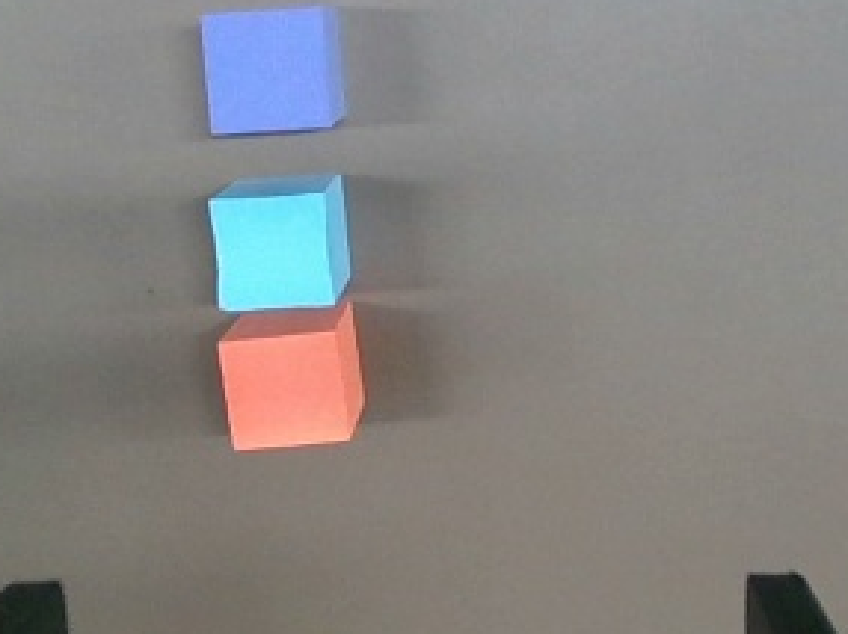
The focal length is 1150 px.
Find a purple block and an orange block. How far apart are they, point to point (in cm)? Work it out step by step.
Purple block: at (274, 72), depth ≈ 57.3 cm
Orange block: at (292, 380), depth ≈ 59.5 cm
Difference in the image plane ≈ 15.8 cm
Depth difference = 59.5 - 57.3 = 2.2 cm
Distance = √(difference in the image plane² + depth difference²) = √(15.8² + 2.2²) = 16.0 cm
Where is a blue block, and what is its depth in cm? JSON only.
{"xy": [277, 241], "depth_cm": 58.6}
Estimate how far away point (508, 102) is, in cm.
63.1
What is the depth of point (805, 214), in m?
0.636
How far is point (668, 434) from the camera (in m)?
0.660
